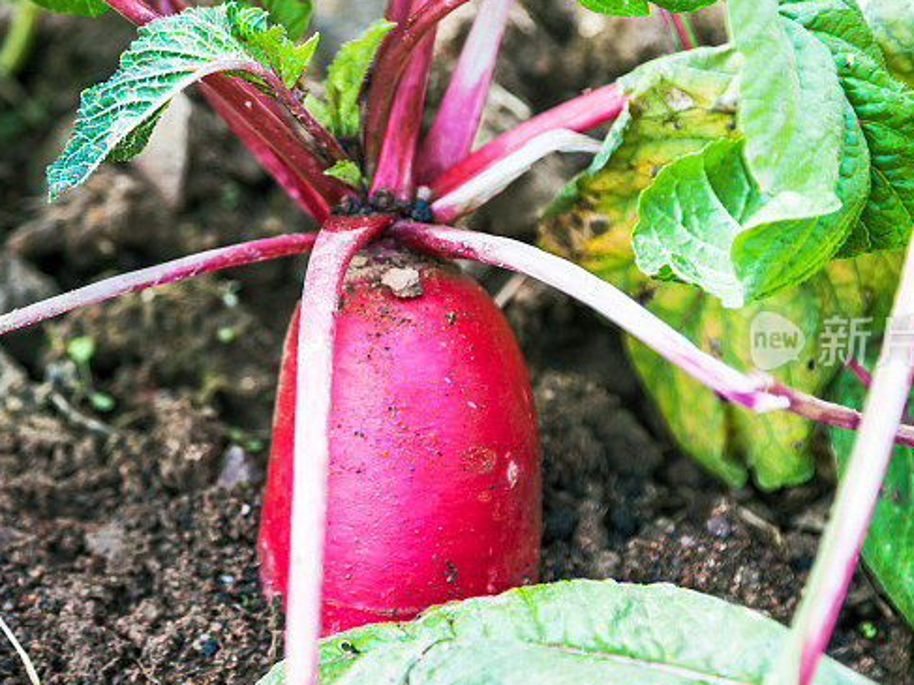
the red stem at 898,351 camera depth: 315 mm
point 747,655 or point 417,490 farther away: point 417,490
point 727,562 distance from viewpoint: 416 mm
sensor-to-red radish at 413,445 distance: 379 mm
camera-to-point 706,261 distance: 346 mm
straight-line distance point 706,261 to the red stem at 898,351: 47 mm
